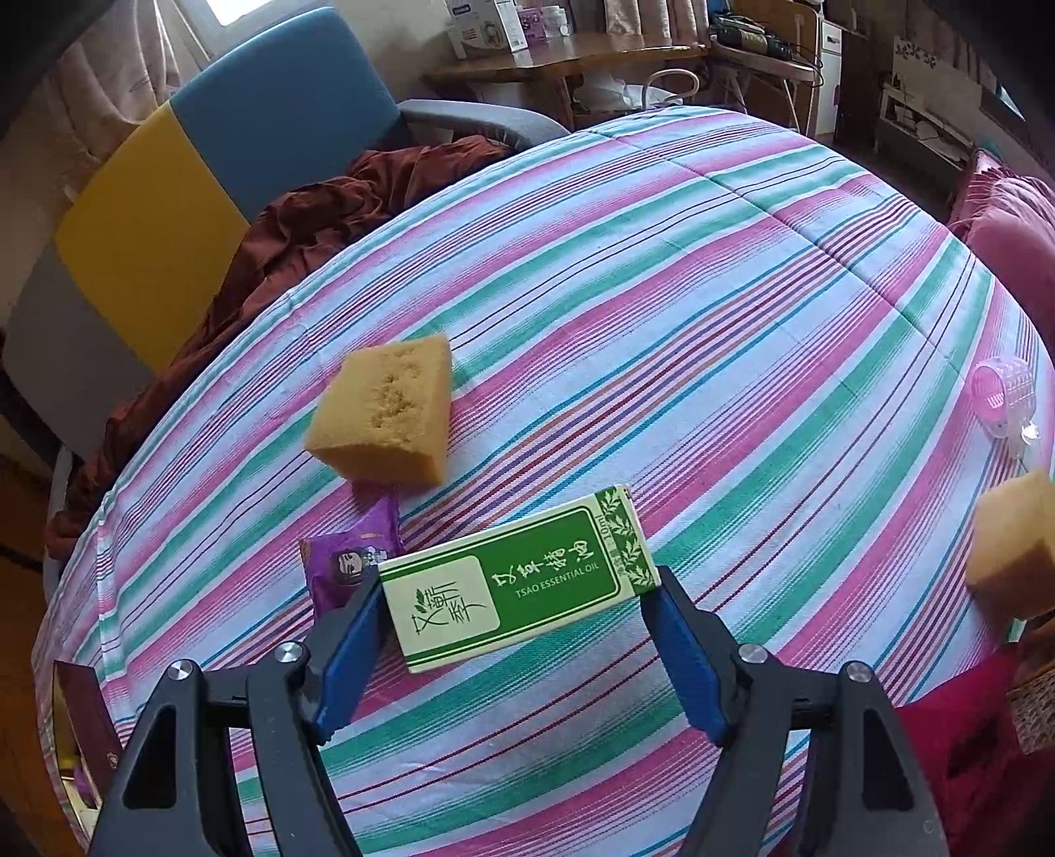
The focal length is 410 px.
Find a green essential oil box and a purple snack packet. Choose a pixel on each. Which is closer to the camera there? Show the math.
Green essential oil box: pixel (521, 581), depth ≈ 9.8 cm
Purple snack packet: pixel (353, 561), depth ≈ 14.7 cm
Comparison: 9.8 < 14.7
Answer: green essential oil box
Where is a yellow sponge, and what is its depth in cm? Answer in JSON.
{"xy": [386, 413], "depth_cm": 16.9}
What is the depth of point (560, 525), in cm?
10.5
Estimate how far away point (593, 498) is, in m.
0.108
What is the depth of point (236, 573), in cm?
19.1
